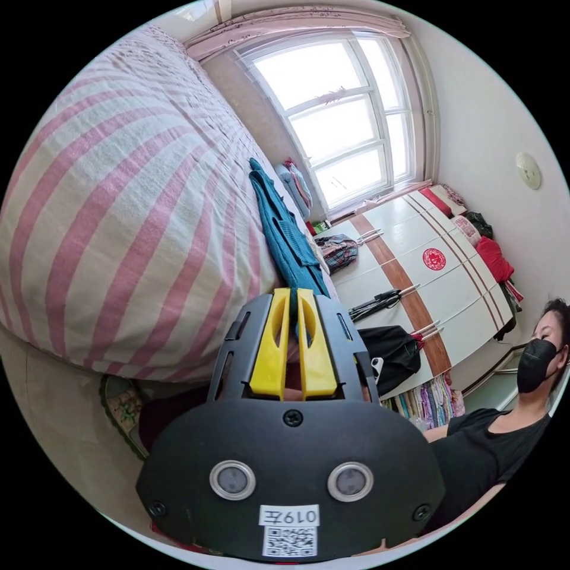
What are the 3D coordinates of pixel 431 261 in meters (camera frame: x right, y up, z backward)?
(2.299, 0.419, -2.046)

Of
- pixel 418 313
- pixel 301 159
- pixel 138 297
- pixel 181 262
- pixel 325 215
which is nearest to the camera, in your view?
pixel 138 297

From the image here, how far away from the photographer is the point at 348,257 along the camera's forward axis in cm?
260.1

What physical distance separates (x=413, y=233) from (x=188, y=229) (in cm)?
333.2

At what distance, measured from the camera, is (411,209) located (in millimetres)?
2524

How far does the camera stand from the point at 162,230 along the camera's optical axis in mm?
105

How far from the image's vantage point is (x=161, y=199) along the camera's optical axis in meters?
0.106

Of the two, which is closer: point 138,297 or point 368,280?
point 138,297

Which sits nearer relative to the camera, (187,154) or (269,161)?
(187,154)

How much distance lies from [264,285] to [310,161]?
3.330 metres

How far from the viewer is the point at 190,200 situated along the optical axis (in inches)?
5.64

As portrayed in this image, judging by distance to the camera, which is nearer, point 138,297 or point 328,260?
point 138,297

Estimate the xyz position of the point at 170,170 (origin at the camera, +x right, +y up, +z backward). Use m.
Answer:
(-0.119, 0.119, -0.120)

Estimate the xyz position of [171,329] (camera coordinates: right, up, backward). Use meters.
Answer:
(-0.099, -0.035, -0.120)

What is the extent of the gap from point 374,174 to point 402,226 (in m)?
1.535

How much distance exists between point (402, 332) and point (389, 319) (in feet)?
0.927

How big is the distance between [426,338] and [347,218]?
9.405ft

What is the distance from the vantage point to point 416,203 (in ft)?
8.145

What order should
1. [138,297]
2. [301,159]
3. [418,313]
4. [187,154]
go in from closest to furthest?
[138,297]
[187,154]
[418,313]
[301,159]

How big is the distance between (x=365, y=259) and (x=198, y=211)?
2884 millimetres

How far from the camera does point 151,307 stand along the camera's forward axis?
4.05 inches

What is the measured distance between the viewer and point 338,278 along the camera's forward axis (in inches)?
107.75

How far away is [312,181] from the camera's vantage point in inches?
104.64
